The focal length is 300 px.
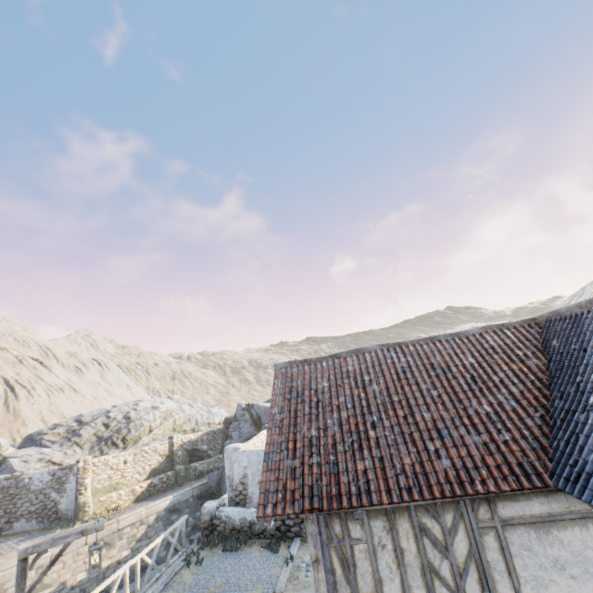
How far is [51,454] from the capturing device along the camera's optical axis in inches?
865

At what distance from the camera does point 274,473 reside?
21.3 feet

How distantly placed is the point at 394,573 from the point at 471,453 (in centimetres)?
256

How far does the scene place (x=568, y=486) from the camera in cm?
472

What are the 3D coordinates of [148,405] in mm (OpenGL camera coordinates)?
(-15748, -11601, -31594)

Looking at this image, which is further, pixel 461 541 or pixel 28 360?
pixel 28 360

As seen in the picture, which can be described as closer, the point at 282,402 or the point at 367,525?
the point at 367,525

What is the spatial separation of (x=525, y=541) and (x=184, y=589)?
9.49 meters

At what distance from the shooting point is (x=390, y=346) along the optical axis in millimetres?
8984

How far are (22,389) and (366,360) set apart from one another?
61197 mm

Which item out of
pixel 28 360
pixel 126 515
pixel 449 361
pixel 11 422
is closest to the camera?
pixel 449 361

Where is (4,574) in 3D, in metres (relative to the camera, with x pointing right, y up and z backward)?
(-11.92, -11.35, -12.09)

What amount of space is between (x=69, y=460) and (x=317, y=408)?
2444 centimetres

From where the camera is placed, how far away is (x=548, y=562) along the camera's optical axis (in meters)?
4.96

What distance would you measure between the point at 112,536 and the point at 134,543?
1.36m

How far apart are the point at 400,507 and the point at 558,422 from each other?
11.2 ft

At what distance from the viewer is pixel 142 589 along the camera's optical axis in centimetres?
889

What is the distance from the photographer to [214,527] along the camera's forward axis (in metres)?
12.0

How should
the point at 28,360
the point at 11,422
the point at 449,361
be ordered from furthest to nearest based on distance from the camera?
the point at 28,360, the point at 11,422, the point at 449,361

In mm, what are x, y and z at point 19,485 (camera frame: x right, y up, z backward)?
(-16251, -11079, -17422)

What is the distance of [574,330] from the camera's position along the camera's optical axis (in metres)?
6.67

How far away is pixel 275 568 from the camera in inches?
365

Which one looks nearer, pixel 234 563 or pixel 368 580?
pixel 368 580
